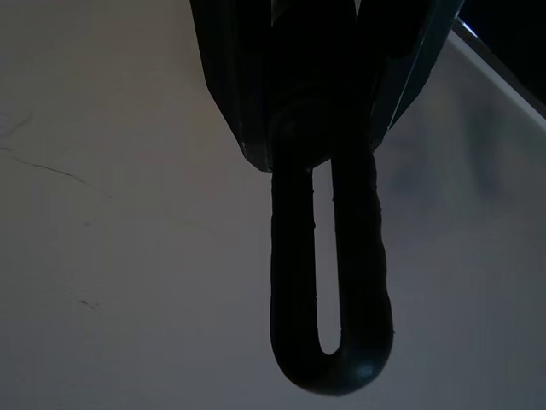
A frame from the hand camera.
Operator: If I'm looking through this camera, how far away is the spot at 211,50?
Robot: In camera coordinates, the spot at 211,50 has a depth of 68 mm.
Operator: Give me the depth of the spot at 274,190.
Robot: By my estimate, the spot at 274,190 is 69 mm from the camera.
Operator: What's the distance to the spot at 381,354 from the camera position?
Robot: Seen from the camera, the spot at 381,354 lies at a depth of 60 mm.
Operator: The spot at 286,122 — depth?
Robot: From where the picture was taken, the spot at 286,122 is about 66 mm away.
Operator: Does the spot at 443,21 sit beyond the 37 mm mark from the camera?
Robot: yes
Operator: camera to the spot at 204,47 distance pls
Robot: Along the camera's viewing axis, the spot at 204,47 is 68 mm out.
